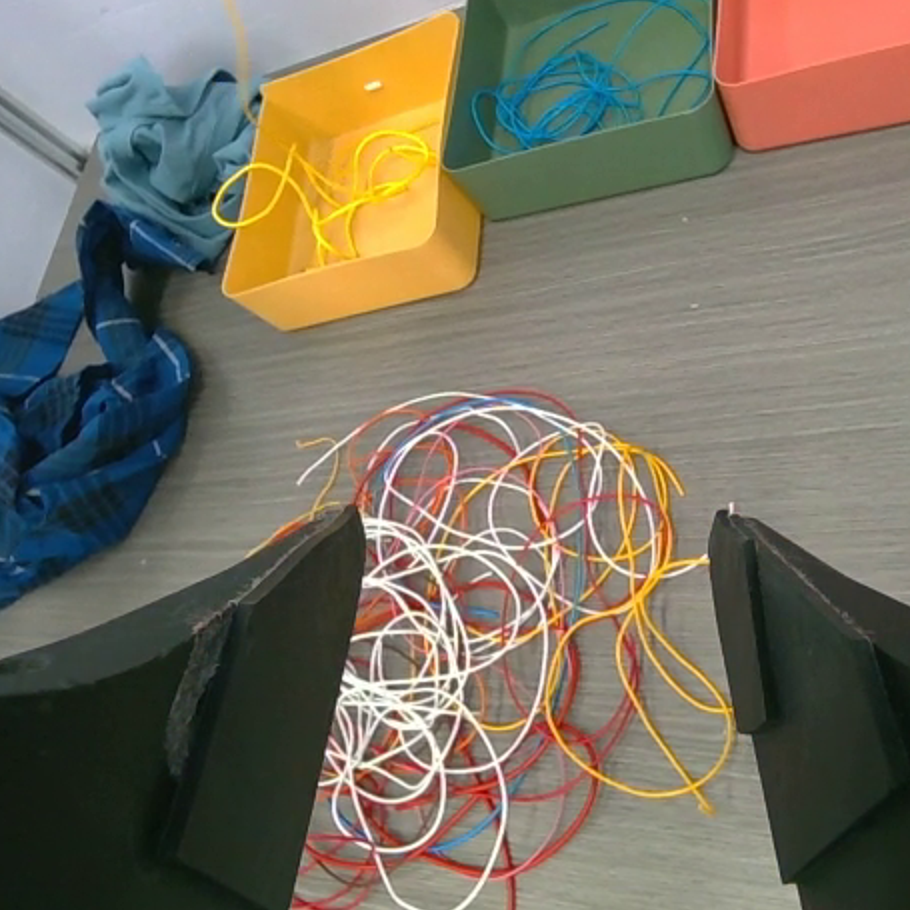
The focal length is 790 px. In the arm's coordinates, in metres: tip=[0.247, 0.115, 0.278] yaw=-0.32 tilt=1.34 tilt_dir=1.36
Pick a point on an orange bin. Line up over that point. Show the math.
Orange bin: at (879, 63)
Where the gripper would land: (784, 696)
Gap right in the image ≈ 0.098 m
Gap up in the image ≈ 0.306 m
Image right, in the arm's axes = (cos(yaw), sin(yaw)) = (cos(-0.32), sin(-0.32)) = (0.949, -0.315)
Image up, in the arm's axes = (-sin(yaw), cos(yaw)) = (0.315, 0.949)
Move = gap right · image right + gap up · image up = 0.098 · (0.949, -0.315) + 0.306 · (0.315, 0.949) = (0.189, 0.260) m
Target = tip + move = (0.247, 0.115) + (0.189, 0.260) = (0.436, 0.375) m
Distance to move = √(0.189² + 0.260²) = 0.321 m
Lined up before moving (within 0.02 m)? 0.321 ≥ 0.02, so no
